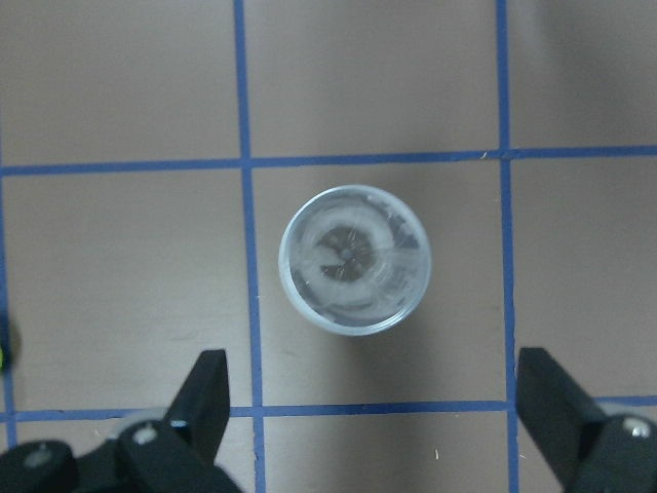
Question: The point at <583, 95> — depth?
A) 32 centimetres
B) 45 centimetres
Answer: B

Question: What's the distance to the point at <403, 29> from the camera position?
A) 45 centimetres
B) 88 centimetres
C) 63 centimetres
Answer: A

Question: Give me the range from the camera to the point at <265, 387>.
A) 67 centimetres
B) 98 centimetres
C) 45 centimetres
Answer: C

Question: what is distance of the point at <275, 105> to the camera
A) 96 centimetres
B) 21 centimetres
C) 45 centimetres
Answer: C

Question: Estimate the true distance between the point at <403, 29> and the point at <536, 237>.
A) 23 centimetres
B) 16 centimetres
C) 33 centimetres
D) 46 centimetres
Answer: A

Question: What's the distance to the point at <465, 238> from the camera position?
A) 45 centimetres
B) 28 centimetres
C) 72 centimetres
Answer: A

